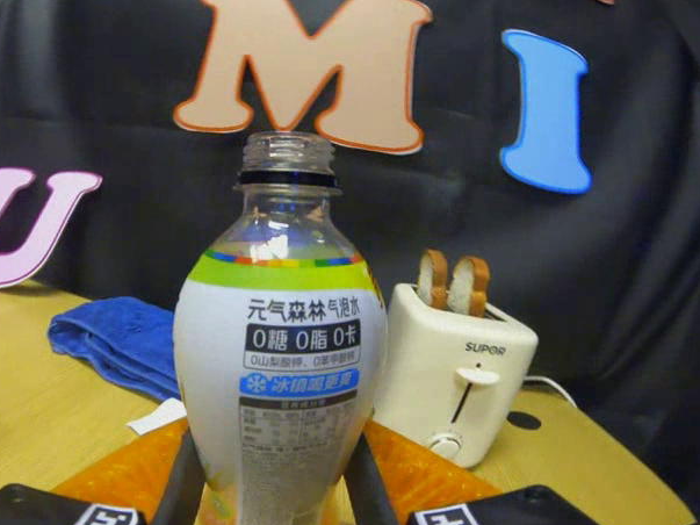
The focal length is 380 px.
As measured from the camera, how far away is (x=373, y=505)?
8.5cm

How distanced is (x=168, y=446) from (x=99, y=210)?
67.4 cm

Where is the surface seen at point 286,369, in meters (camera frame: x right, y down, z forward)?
(-0.014, 0.029, 0.085)

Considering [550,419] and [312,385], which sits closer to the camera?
[312,385]

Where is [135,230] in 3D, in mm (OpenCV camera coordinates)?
(-395, -68, 608)

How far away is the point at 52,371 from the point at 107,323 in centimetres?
11.1

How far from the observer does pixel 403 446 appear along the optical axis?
0.118m

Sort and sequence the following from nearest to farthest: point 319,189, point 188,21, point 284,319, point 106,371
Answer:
1. point 284,319
2. point 319,189
3. point 106,371
4. point 188,21

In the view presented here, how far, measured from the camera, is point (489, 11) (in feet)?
1.752

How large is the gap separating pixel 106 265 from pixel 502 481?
0.757m

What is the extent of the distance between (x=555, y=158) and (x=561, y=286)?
0.781 ft

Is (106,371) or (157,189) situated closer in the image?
(106,371)

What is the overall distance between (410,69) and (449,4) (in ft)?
0.709

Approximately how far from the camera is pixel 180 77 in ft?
1.813

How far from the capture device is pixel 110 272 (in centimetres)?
61.9

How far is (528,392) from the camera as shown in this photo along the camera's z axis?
0.594 meters

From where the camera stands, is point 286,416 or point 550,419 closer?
point 286,416

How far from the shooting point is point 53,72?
0.530 m

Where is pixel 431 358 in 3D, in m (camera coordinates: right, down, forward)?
(0.071, 0.091, 0.304)

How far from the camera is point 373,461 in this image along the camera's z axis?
0.108 m

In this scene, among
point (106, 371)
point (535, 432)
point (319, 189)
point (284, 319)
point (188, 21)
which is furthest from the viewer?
point (188, 21)

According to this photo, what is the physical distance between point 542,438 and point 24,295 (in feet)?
2.987

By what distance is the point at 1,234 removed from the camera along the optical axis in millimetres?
563
